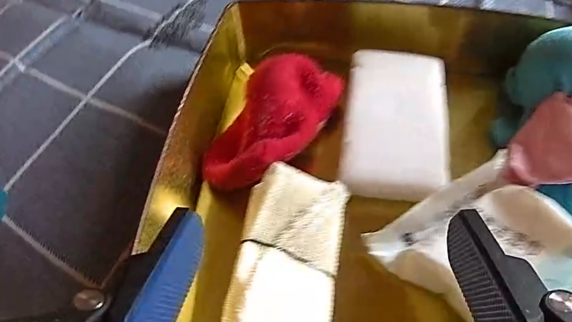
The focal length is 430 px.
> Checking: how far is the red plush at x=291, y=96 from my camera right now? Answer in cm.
about 22.3 centimeters
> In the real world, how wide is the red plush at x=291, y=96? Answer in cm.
about 3.9 centimeters
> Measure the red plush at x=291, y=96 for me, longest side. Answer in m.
about 0.084 meters
